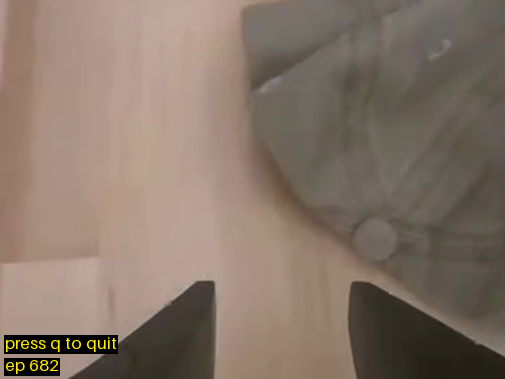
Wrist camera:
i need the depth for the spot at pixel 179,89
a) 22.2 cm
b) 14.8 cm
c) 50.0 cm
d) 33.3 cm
a)
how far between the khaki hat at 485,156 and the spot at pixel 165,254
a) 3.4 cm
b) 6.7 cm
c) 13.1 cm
c)
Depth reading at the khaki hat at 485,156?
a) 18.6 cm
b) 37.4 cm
a)
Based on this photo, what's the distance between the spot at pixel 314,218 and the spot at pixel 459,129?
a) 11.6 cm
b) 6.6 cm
b)
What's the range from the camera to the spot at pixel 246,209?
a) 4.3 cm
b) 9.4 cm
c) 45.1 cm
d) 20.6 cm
d)
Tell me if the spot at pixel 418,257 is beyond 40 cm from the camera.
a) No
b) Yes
a)
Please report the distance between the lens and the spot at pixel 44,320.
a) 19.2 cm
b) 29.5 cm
a)
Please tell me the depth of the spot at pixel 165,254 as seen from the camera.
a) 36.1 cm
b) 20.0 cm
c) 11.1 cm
b)
